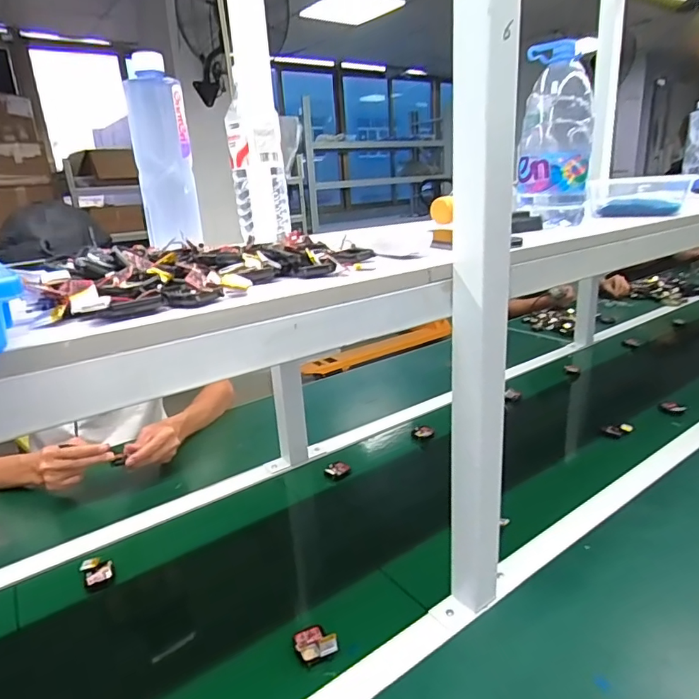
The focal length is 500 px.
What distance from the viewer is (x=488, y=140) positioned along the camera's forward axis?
0.43 metres

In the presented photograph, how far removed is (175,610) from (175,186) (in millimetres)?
896

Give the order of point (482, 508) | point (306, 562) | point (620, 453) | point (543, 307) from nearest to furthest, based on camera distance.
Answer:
point (482, 508)
point (306, 562)
point (620, 453)
point (543, 307)

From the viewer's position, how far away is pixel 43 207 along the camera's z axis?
2.800 feet

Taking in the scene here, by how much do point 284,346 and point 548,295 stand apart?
4.677 feet

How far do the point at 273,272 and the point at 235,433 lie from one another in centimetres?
75.1

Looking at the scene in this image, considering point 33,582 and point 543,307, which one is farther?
point 543,307

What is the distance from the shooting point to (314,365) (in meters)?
2.86

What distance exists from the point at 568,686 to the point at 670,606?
196 mm

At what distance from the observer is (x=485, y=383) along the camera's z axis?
1.667 feet

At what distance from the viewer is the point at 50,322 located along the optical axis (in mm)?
343

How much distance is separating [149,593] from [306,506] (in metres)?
0.39

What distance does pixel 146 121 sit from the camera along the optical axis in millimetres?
556

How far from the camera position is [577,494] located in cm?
149.7

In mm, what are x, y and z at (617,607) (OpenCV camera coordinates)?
(317, 304, 596)

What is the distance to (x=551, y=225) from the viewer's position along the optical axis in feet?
2.40

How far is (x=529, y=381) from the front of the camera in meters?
1.86

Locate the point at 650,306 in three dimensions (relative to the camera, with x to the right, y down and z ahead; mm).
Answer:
(899, -129, 1509)

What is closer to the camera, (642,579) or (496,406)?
(496,406)

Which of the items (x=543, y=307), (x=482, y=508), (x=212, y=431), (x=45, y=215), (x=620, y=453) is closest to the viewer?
(x=482, y=508)

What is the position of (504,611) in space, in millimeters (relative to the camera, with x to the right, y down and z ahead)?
(177, 299, 576)

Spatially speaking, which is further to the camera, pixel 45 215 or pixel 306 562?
pixel 306 562

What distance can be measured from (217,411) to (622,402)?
1.08m
